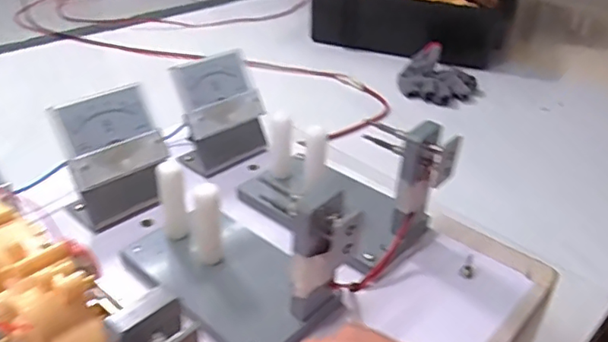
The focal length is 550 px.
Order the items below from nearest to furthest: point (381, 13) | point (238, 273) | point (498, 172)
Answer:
point (238, 273) < point (498, 172) < point (381, 13)

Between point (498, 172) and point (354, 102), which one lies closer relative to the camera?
point (498, 172)

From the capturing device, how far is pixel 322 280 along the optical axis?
28.6 centimetres

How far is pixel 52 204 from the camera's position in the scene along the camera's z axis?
38.3 cm

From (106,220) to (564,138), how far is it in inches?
20.84

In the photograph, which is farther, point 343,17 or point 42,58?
point 343,17

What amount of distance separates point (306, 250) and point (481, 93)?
0.549m

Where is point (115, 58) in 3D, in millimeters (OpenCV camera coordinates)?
(-260, -156, 758)

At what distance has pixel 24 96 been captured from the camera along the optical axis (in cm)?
67.4

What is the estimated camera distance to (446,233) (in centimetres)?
37.6

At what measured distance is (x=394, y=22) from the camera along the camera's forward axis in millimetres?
822

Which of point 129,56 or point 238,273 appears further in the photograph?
point 129,56

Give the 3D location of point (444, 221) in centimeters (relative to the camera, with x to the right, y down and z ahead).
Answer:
(9.8, 3.5, 38.4)

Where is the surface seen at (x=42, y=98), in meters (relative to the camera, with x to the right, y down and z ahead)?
(-0.321, -0.089, 0.674)

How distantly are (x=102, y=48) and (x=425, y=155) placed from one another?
1.973 ft

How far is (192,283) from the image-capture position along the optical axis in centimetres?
31.5

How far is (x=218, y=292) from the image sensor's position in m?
0.309

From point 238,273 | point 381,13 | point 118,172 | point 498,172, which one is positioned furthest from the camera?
point 381,13

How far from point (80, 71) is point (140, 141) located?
419 millimetres

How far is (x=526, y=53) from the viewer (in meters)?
0.905

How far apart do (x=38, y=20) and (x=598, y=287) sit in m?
0.881

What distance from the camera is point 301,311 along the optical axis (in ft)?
0.964

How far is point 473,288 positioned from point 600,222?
25.1 cm
